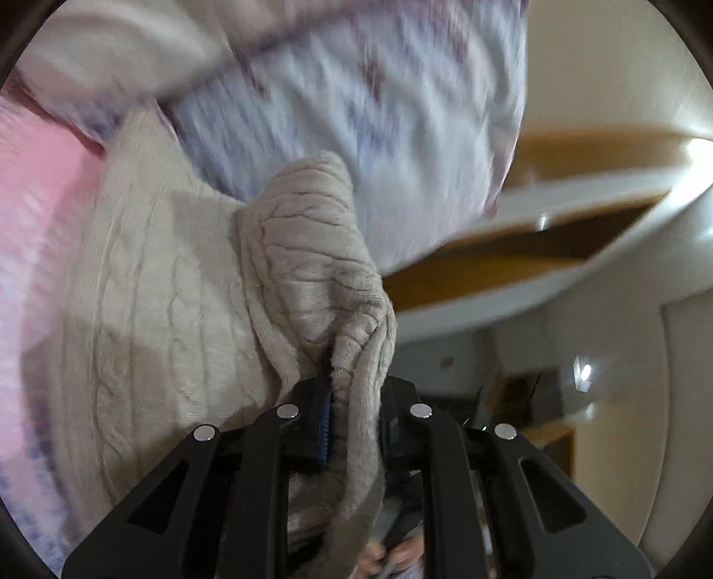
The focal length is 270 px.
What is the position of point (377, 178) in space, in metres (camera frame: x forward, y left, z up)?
(0.241, -0.020, 0.103)

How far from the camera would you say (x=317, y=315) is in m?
0.107

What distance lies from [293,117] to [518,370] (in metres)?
3.568

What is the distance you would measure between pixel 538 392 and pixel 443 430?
12.248ft

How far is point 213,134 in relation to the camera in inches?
6.08

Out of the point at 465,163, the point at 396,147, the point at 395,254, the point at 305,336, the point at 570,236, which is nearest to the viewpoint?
the point at 305,336

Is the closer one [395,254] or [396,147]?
[396,147]

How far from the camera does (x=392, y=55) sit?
0.154m

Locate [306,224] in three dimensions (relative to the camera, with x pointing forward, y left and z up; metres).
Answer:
(0.109, 0.020, 0.026)

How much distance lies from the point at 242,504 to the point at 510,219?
0.787 metres

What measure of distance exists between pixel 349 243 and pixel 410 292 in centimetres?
161.8

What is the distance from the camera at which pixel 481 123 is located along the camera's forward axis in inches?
9.54

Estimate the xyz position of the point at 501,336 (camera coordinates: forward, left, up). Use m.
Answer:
(2.963, -1.763, -0.573)

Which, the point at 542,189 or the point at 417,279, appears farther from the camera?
the point at 417,279

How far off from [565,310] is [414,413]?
10.627ft

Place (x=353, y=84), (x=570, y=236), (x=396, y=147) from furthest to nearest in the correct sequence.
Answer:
1. (x=570, y=236)
2. (x=396, y=147)
3. (x=353, y=84)

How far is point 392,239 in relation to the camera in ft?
1.110

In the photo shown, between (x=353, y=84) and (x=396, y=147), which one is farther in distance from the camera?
(x=396, y=147)

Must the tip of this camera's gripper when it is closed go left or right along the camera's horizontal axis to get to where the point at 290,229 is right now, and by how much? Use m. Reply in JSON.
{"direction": "left", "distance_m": 0.027}

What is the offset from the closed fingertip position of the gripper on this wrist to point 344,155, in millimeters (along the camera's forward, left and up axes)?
(78, 9, 146)

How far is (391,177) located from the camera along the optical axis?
0.247m

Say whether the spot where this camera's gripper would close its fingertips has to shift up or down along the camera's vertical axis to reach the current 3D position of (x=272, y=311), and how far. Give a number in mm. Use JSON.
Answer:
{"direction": "up", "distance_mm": 25}

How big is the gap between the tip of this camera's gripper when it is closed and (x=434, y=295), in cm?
158.9

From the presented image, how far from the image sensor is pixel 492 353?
9.813ft

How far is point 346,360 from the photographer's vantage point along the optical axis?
0.094 m

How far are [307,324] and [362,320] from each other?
0.022m

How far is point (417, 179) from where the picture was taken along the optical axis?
0.867 ft
